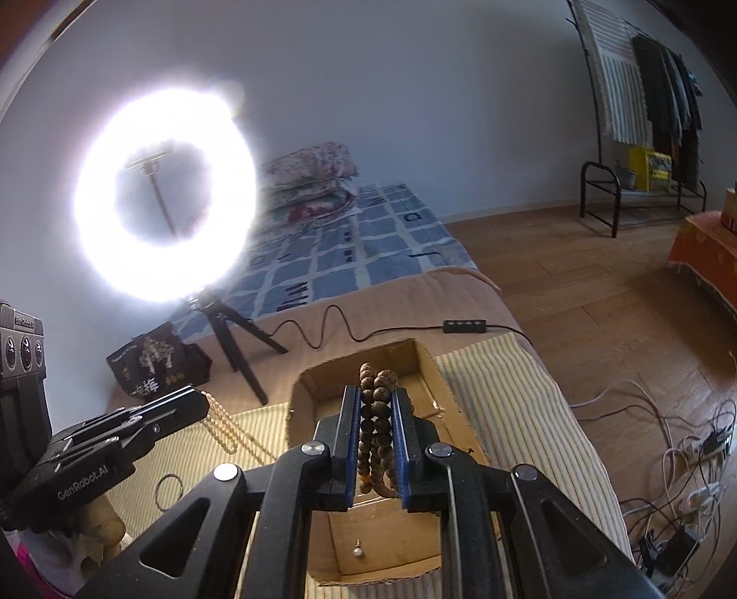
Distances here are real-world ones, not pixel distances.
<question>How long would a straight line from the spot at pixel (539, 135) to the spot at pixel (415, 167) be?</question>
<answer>0.85 m</answer>
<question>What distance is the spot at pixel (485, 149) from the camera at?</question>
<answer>1.33 m</answer>
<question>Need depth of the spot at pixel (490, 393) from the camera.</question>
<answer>0.33 m</answer>
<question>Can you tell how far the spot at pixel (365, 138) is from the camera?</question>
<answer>1.29 m</answer>
